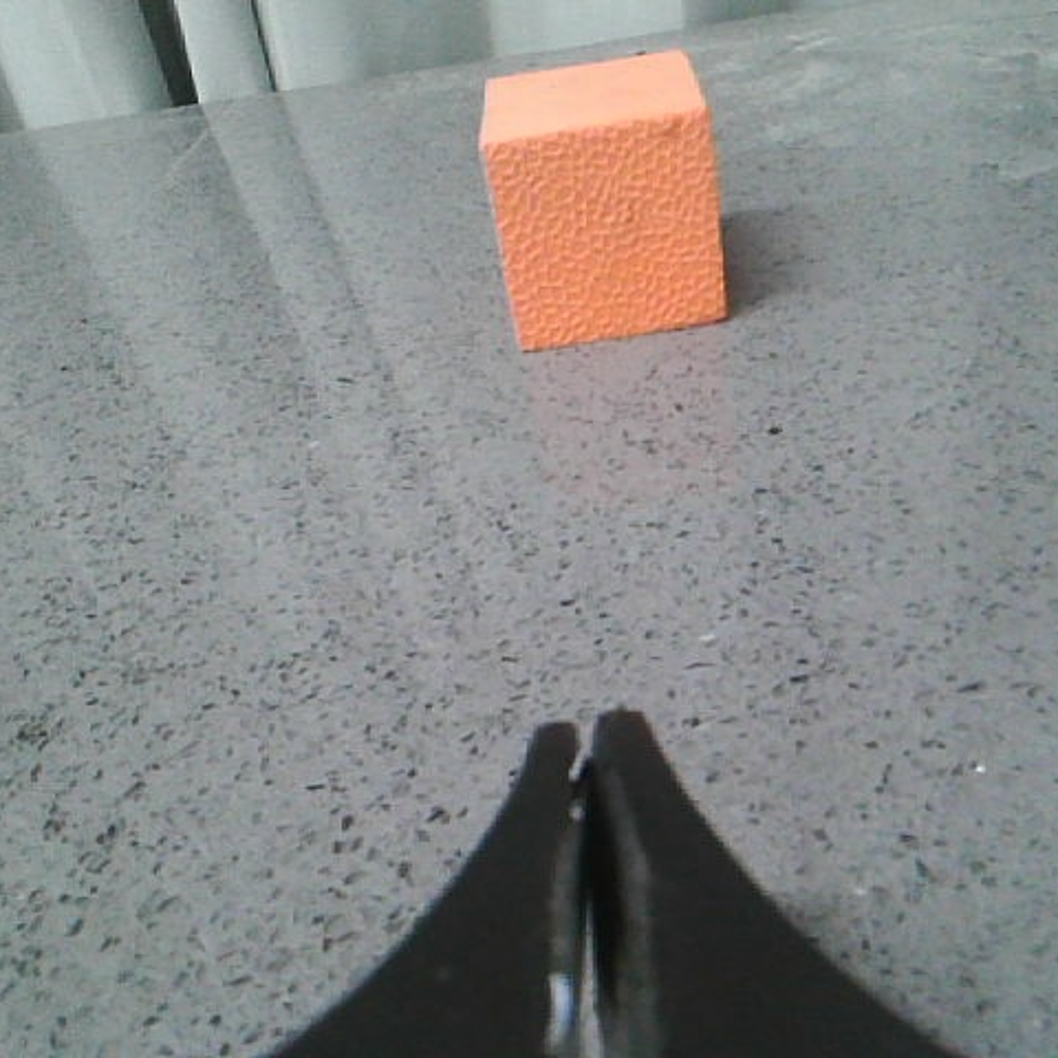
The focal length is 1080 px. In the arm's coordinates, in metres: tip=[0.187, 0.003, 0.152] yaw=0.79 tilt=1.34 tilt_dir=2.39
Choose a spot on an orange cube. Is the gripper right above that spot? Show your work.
Orange cube: at (605, 199)
Where the gripper would land: (668, 1043)
Error right in the image ~ 0.002 m
Error up in the image ~ 0.203 m
Image right, in the arm's axes = (cos(yaw), sin(yaw)) = (cos(0.79), sin(0.79)) = (0.704, 0.710)
Image up, in the arm's axes = (-sin(yaw), cos(yaw)) = (-0.710, 0.704)
Move = error right * image right + error up * image up = 0.002 * (0.704, 0.710) + 0.203 * (-0.710, 0.704) = (-0.143, 0.144) m
New position = tip + move = (0.187, 0.003) + (-0.143, 0.144) = (0.044, 0.147) m
Length of the move = sqrt((-0.143)**2 + 0.144**2) = 0.203 m
Lined up (within 0.02 m)? 0.203 >= 0.02, so no
